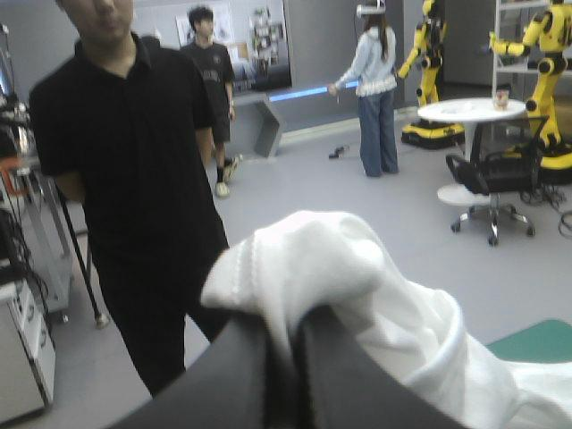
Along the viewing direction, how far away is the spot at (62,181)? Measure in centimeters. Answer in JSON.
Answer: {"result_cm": 115.2}
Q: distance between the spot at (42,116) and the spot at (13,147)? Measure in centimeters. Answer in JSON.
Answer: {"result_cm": 157.9}
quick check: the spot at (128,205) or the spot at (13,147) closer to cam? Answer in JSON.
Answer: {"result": "spot at (128,205)"}
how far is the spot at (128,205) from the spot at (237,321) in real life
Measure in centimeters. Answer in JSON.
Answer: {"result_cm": 113.6}
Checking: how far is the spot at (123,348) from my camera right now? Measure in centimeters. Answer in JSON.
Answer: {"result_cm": 243.9}
